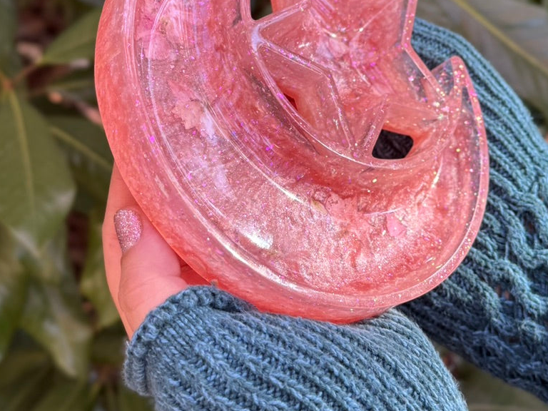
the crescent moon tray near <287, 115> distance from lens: 13.3 inches
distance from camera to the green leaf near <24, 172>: 17.9 inches
